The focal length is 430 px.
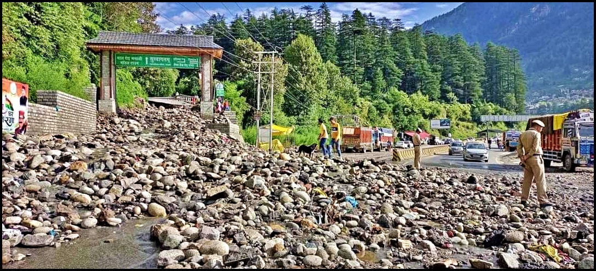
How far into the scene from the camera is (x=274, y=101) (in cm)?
5150

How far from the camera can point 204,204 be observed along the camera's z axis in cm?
785

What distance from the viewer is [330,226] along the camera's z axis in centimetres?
664

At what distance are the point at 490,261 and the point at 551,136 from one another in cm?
1813

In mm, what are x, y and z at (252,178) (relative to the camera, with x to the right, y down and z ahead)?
(-975, 922, 9094)

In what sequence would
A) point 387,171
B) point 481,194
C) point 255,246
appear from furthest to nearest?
point 387,171
point 481,194
point 255,246

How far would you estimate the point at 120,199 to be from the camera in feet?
25.4

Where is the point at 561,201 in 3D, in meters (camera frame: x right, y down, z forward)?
(6.24, 1.57, 10.11)

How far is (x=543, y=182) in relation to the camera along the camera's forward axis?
892cm

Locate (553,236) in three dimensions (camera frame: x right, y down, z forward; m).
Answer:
(3.99, 1.57, 6.66)

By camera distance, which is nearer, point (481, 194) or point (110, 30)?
point (481, 194)

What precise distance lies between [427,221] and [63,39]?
21417 millimetres

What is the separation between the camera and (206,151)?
1405cm

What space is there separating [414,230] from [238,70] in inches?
1978

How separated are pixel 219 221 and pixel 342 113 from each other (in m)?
64.1

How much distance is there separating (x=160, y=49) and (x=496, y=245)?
1931 cm

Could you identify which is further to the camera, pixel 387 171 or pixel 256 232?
pixel 387 171

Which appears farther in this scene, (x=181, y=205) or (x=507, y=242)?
(x=181, y=205)

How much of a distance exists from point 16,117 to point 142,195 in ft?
18.1

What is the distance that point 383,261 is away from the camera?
17.3 ft

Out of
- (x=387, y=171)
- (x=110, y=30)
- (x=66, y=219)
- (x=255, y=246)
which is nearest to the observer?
(x=255, y=246)

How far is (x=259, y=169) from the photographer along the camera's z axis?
10500 mm

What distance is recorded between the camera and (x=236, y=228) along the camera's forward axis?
20.0 feet
